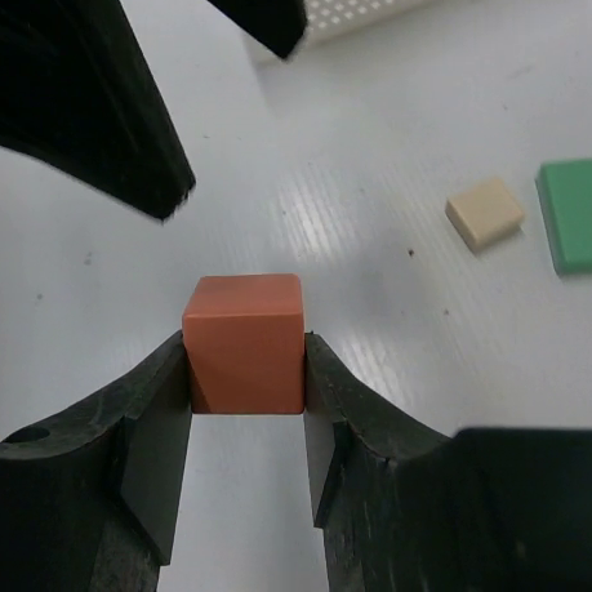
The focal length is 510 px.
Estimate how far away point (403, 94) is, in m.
0.320
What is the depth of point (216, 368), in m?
0.127
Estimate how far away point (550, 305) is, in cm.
26.1
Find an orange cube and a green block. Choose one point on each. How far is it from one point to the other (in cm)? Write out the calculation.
Orange cube: pixel (244, 334), depth ≈ 12.3 cm
Green block: pixel (573, 188), depth ≈ 26.3 cm
Gap in the image plane ≈ 17.7 cm
Depth gap = 26.3 − 12.3 = 14.0 cm
Total distance = √(gap in the image plane² + depth gap²) = √(17.7² + 14.0²) = 22.6 cm
